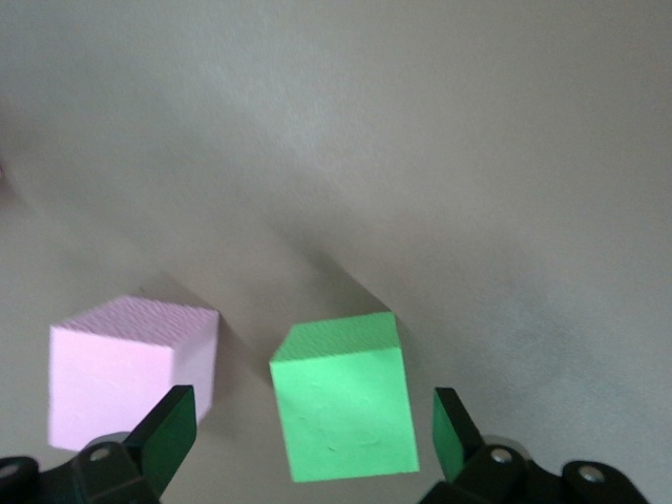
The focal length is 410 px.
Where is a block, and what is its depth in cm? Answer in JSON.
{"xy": [337, 370], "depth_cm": 16.9}
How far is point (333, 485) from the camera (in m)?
0.26
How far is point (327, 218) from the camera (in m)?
0.23
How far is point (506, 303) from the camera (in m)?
0.23
